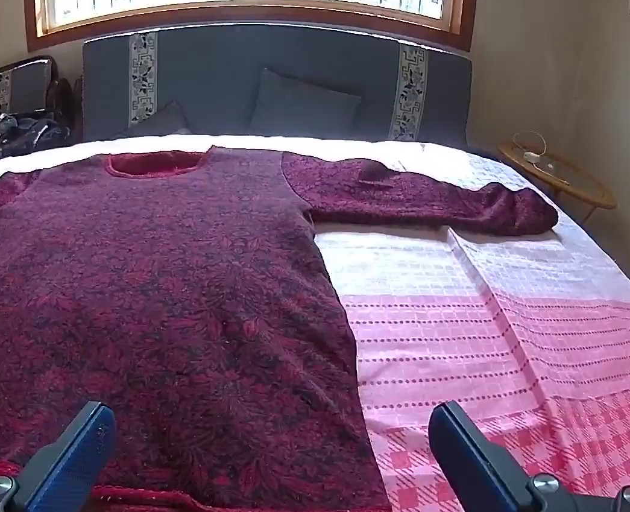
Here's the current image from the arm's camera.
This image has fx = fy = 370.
Input: Let me know the depth of the surface at (486, 336).
Output: 30.7 cm.
Input: What's the straight distance from the small round side table at (557, 176) over to the surface at (545, 408)?
Output: 125.3 cm.
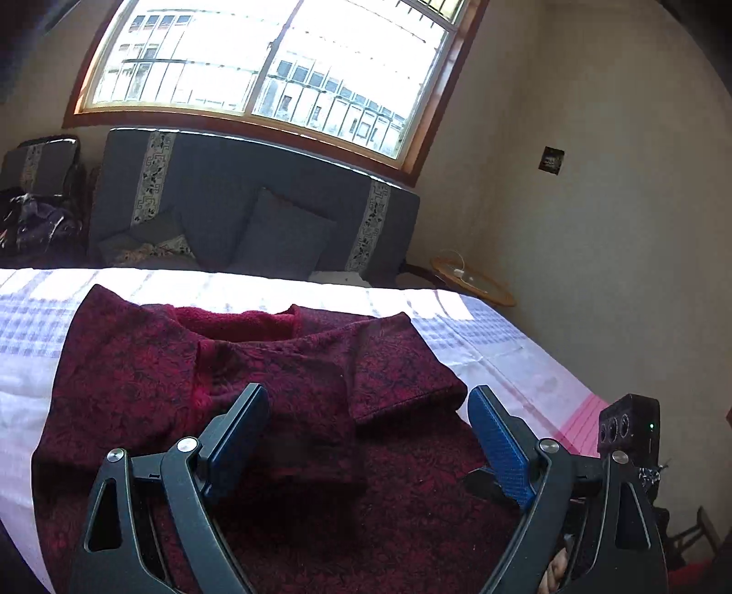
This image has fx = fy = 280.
Input: Let me know the depth of the surface at (514, 119).
Output: 158.9 cm.
Input: What's the straight distance from the surface at (588, 191) over to the white checked bed at (481, 329)?
Output: 149.1 cm.
